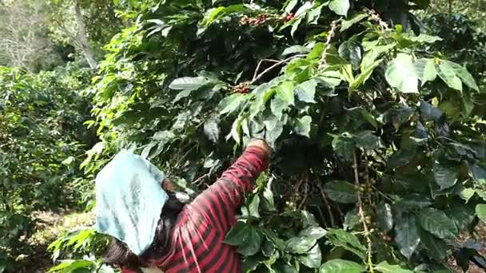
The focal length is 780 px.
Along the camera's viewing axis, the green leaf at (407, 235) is 2.62 m out.
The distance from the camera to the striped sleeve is 2.81 m.
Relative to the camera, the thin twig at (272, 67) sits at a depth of 2.85 m.
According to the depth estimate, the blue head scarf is 2.63 m from the camera.
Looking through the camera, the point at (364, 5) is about 2.97 m away.
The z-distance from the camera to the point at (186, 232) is 2.67 m.
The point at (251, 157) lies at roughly 2.82 m from the camera.
